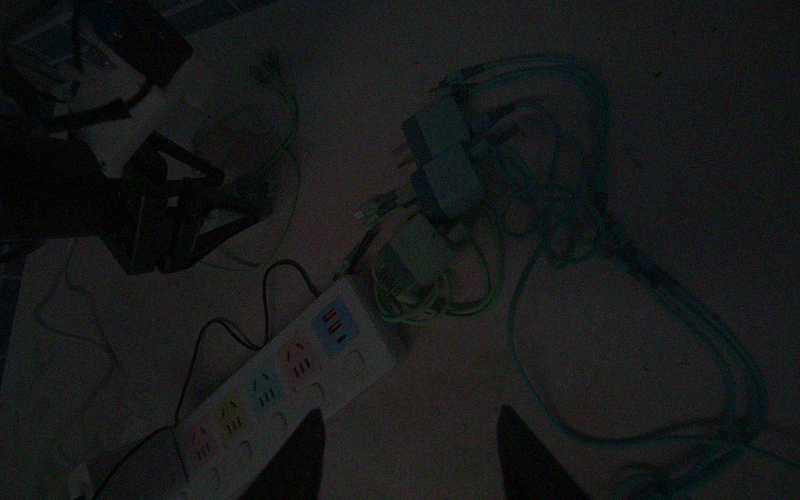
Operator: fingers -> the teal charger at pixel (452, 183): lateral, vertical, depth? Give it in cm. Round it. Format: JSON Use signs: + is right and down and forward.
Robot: {"right_cm": 4, "down_cm": -4, "forward_cm": 14}
